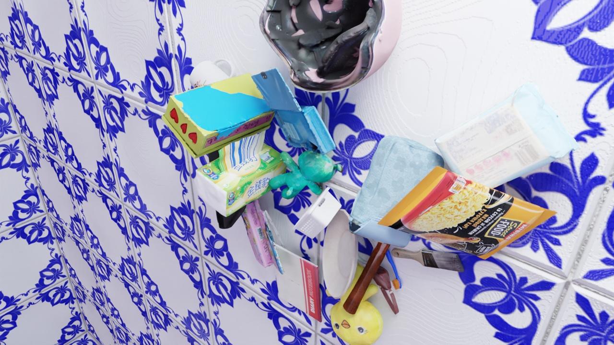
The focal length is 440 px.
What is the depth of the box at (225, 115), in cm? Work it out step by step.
Opposite edges: (170, 129), (260, 92)
True size parallel to the image plane ≈ 20.8 cm
Size in pixels = √((260 − 170)² + (129 − 92)²) = 97 px
Distance from the camera = focal length × true size ÷ size in pixels = 440 × 20.8 ÷ 97 = 94.4 cm
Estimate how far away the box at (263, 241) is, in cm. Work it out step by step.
Opposite edges: (255, 200), (281, 273)
True size parallel to the image plane ≈ 20.1 cm
Size in pixels = √((281 − 255)² + (273 − 200)²) = 77 px
Distance from the camera = focal length × true size ÷ size in pixels = 440 × 20.1 ÷ 77 = 114.9 cm
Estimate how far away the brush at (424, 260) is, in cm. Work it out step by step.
Opposite edges: (391, 252), (462, 264)
True size parallel to the image plane ≈ 14.1 cm
Size in pixels = √((462 − 391)² + (264 − 252)²) = 72 px
Distance from the camera = focal length × true size ÷ size in pixels = 440 × 14.1 ÷ 72 = 86.2 cm
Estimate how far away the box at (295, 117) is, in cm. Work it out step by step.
Opposite edges: (274, 68), (322, 154)
True size parallel to the image plane ≈ 18.8 cm
Size in pixels = √((322 − 274)² + (154 − 68)²) = 98 px
Distance from the camera = focal length × true size ÷ size in pixels = 440 × 18.8 ÷ 98 = 84.4 cm
